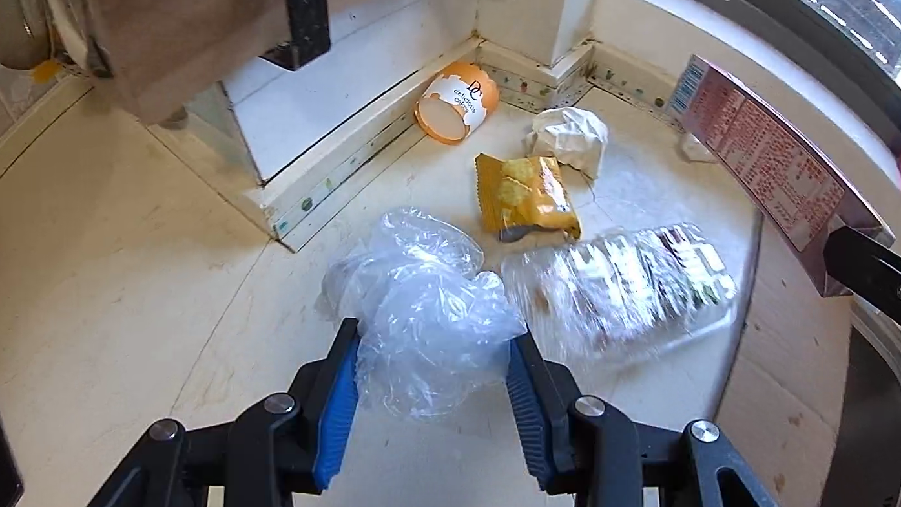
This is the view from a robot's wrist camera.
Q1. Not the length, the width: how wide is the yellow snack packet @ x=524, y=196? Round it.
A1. 6 centimeters

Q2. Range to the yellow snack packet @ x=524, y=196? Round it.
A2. 25 centimeters

